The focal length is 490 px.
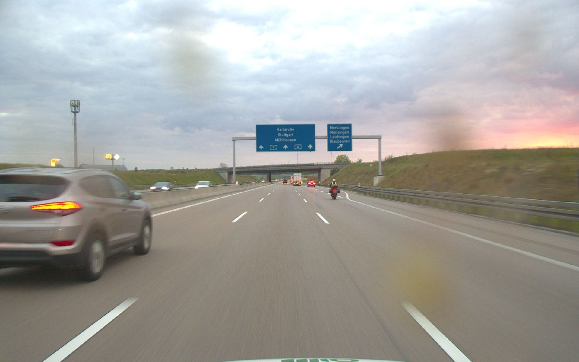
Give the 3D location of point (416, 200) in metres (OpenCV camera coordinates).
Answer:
(8.66, 1.50, 34.38)

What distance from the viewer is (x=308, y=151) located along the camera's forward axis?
74.7 m

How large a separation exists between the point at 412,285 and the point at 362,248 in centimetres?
389

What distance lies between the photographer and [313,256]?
32.3 ft

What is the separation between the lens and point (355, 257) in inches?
386

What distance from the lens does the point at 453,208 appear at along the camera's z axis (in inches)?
1047

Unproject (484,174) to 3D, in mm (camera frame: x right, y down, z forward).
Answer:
(14074, -221, 36020)

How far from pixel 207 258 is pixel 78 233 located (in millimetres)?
3225

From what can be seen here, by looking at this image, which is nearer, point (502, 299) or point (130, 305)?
point (130, 305)

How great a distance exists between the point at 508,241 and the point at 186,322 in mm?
10144

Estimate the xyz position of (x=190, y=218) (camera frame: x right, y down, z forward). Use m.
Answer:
(-4.05, 1.50, 19.07)

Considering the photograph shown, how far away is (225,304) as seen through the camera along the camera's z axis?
238 inches

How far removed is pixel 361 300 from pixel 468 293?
1.60 m

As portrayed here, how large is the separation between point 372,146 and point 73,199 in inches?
2723

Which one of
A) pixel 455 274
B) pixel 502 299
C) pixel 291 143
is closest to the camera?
pixel 502 299

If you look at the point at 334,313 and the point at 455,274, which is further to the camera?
the point at 455,274

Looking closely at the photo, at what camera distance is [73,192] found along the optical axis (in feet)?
22.4

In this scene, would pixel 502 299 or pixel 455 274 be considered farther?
pixel 455 274

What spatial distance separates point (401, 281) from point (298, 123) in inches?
2663

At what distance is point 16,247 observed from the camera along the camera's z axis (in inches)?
200

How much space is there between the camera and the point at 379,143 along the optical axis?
246 ft

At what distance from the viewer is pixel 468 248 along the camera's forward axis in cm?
1136

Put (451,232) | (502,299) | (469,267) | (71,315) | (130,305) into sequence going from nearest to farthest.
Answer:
(71,315)
(130,305)
(502,299)
(469,267)
(451,232)
